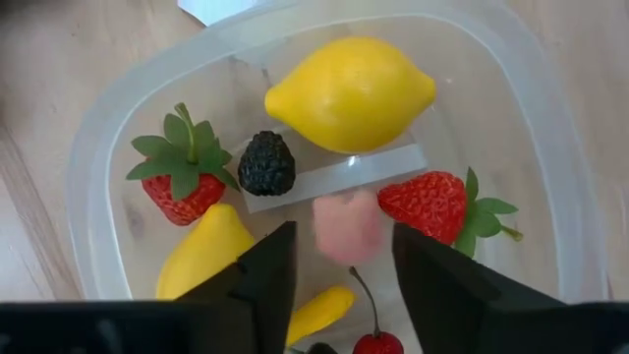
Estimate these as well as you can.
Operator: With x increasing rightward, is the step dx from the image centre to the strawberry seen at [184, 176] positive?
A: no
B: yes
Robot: A
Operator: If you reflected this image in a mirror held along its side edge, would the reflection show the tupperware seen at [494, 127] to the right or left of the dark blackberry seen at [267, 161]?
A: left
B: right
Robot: A
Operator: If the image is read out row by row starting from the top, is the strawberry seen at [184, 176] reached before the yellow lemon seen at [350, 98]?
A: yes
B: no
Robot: B
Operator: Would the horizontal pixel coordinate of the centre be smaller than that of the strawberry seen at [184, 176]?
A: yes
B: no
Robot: B
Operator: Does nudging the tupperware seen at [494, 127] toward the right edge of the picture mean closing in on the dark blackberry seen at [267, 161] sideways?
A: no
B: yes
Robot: A
